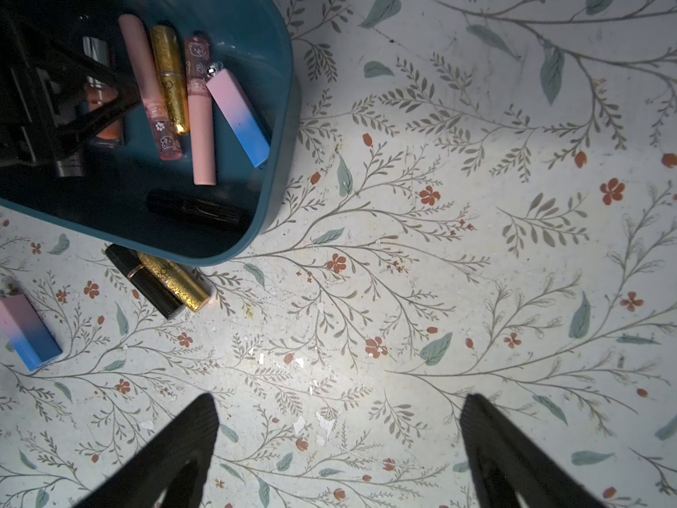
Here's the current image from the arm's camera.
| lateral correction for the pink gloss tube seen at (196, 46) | left |
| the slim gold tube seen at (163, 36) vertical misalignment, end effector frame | 0.126 m up |
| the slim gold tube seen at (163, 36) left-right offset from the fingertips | 0.138 m to the left |
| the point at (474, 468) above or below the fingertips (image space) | below |
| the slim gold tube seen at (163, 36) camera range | 0.214 m |
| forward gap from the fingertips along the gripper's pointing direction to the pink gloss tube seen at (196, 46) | 0.190 m |
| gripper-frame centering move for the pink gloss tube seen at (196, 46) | 0.112 m to the left; 0.119 m up |
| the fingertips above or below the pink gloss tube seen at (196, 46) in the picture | below |
